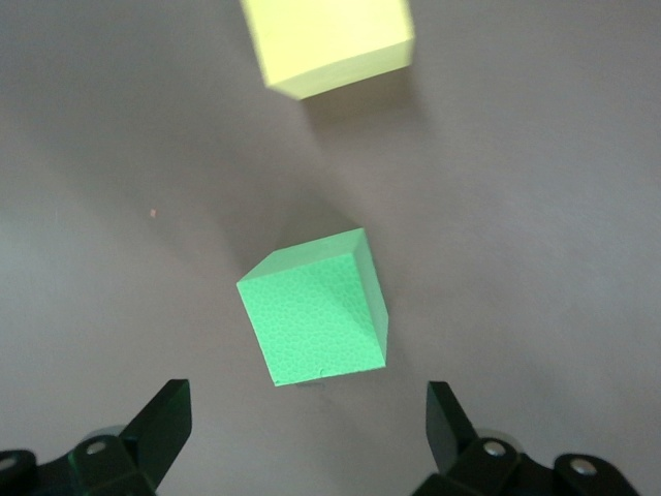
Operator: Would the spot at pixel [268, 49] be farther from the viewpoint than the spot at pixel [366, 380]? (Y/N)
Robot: N.
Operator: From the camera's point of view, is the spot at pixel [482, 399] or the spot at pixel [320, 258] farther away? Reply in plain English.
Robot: The spot at pixel [482, 399].
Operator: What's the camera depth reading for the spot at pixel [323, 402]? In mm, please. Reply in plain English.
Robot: 280 mm.
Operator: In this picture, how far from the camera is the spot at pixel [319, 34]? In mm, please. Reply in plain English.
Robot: It's 163 mm away.
